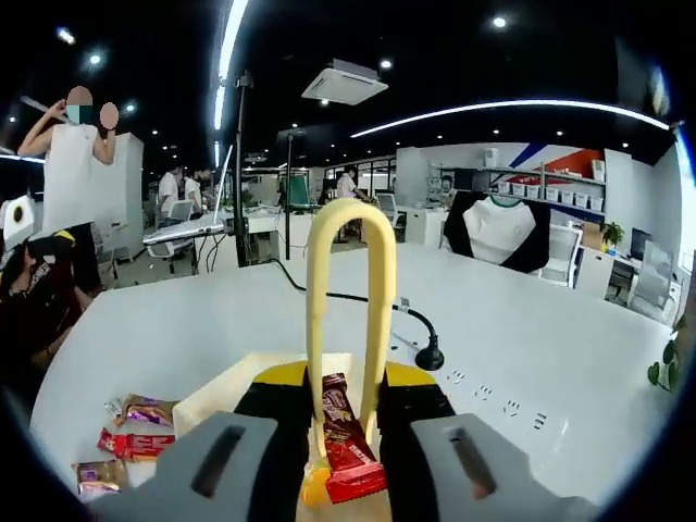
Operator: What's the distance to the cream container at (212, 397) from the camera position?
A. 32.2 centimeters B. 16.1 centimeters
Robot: B.
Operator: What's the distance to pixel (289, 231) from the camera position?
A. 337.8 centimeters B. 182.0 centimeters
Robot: B.
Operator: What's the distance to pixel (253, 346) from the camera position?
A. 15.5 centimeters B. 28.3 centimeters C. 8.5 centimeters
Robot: B.
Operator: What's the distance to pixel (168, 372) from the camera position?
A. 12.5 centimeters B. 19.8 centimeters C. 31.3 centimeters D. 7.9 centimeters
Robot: B.
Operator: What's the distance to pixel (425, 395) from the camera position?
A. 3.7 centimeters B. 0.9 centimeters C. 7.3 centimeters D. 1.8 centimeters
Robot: C.
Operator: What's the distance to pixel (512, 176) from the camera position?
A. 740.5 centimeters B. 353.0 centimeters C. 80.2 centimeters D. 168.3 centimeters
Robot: B.
